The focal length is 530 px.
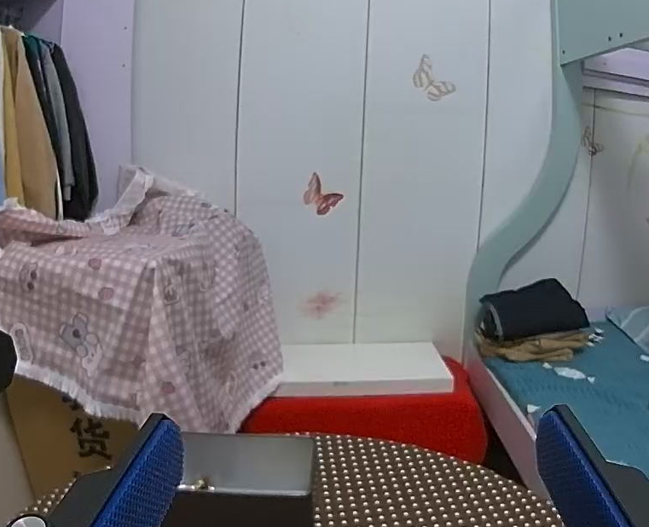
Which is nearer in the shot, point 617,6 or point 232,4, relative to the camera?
point 617,6

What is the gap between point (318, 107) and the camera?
164.1 cm

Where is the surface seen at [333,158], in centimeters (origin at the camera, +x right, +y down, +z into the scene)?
(2.6, -33.8, 167.4)

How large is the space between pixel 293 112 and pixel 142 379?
1017mm

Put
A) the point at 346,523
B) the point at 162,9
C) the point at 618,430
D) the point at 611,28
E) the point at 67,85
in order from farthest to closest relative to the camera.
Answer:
1. the point at 162,9
2. the point at 67,85
3. the point at 611,28
4. the point at 618,430
5. the point at 346,523

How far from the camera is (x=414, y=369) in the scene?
1.557 metres

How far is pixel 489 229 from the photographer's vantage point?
1721 millimetres

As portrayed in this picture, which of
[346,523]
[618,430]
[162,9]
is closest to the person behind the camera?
[346,523]

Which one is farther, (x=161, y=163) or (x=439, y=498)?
(x=161, y=163)

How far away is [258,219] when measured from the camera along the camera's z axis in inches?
67.38

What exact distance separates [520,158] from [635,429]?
97.1 centimetres

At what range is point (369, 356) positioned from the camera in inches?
65.67

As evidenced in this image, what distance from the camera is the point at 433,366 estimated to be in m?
1.586

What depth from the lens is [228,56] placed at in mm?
1599

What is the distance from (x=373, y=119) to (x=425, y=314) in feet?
2.225

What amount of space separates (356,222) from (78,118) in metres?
0.951

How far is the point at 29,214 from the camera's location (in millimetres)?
1086

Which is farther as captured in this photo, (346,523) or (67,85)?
(67,85)

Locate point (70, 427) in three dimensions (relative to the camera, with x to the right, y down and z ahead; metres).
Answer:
(-0.578, 0.362, 1.053)

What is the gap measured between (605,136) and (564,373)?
2.850 ft

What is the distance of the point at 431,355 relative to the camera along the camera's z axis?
1677mm

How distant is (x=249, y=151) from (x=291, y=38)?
392 mm

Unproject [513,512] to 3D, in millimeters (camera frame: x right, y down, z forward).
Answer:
(180, 239, 443)
